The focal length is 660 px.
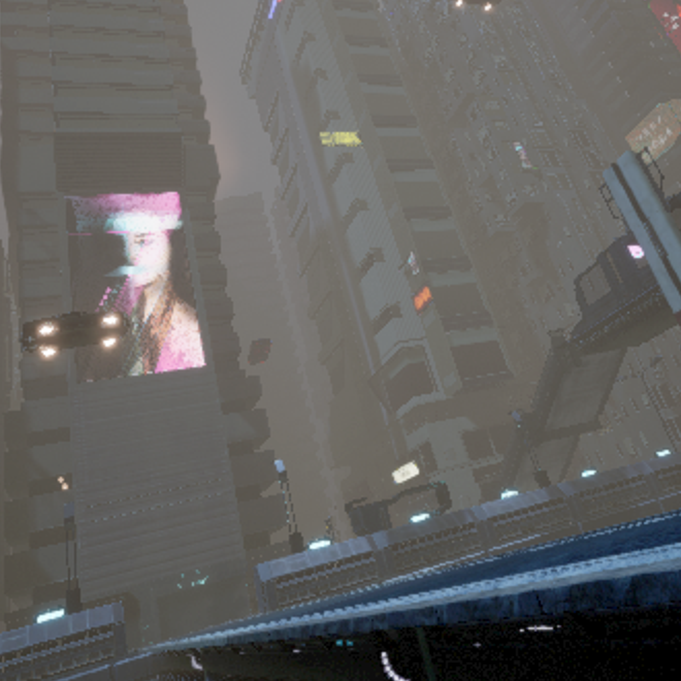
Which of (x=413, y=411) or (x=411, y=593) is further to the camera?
(x=413, y=411)

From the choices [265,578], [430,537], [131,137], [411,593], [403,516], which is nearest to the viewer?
[411,593]

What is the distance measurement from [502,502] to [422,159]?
134 ft

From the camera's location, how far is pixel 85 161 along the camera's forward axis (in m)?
47.6

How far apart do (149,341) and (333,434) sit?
25.6 meters

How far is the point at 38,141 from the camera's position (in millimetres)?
52507

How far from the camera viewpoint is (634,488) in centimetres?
4123

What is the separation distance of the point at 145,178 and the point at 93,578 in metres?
27.2

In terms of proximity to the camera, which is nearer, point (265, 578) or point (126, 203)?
point (265, 578)

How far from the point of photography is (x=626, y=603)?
3172 mm

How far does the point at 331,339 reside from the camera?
255 ft

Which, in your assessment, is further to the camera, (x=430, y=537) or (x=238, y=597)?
(x=238, y=597)

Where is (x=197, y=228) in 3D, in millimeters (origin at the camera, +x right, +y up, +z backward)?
(-11912, 9616, -54191)

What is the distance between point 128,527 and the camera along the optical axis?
137ft

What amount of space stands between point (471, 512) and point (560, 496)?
558 centimetres

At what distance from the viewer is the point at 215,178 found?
56185 millimetres

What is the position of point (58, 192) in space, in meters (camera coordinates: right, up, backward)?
(-20.73, 11.07, -47.70)

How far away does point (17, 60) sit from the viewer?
54637mm

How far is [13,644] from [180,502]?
14719 mm

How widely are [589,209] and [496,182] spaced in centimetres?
1060

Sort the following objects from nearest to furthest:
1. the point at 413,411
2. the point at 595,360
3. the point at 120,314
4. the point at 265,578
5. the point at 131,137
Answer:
the point at 120,314 → the point at 265,578 → the point at 595,360 → the point at 131,137 → the point at 413,411

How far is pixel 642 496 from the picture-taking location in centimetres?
4092

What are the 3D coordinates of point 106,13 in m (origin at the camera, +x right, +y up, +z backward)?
(-19.73, 27.51, -51.72)
